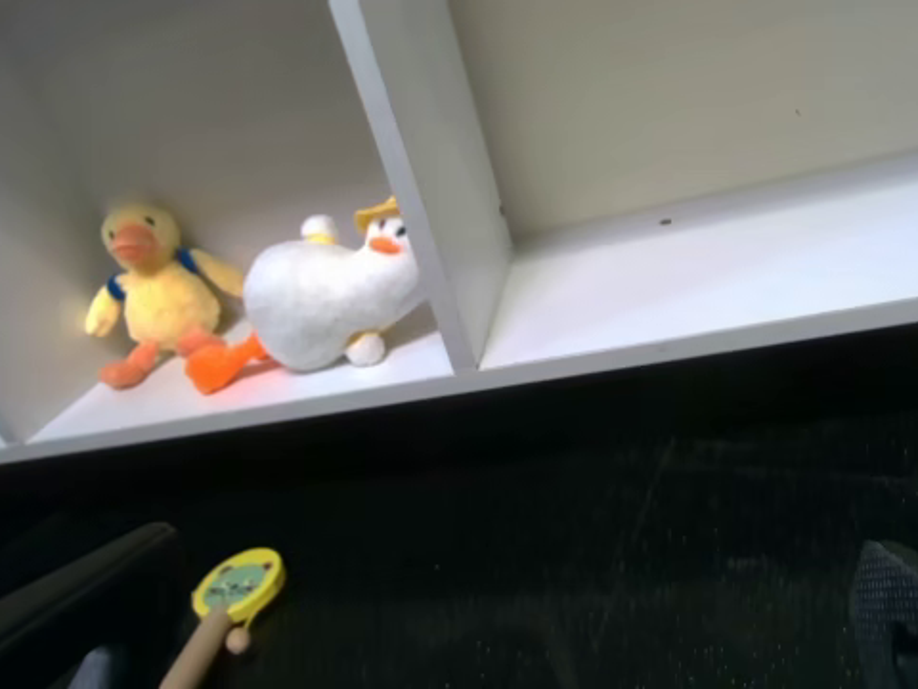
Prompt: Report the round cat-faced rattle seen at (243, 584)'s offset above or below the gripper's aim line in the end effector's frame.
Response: Move 0.199 meters down.

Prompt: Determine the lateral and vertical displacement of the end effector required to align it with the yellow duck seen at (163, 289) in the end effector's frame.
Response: Move the gripper 0.238 meters left and 0.101 meters down.

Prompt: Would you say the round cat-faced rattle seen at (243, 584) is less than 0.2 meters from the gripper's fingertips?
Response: no

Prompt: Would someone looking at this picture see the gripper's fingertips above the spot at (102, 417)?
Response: No.

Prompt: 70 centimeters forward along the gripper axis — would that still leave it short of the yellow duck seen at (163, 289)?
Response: no

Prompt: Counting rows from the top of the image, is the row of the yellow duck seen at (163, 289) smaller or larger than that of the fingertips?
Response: The row number is smaller for the yellow duck seen at (163, 289).

